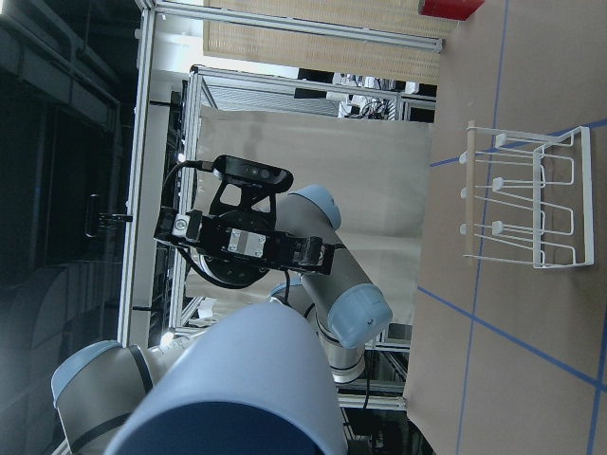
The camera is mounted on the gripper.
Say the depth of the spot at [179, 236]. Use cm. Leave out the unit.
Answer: 36.5
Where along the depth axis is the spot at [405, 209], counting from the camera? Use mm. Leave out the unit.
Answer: 1932
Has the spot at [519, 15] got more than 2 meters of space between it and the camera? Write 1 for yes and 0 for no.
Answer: 0
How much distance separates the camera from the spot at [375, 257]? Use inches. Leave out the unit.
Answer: 75.8
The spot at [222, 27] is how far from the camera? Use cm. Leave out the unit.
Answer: 175.6
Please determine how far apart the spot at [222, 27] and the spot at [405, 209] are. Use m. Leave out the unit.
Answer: 1.076
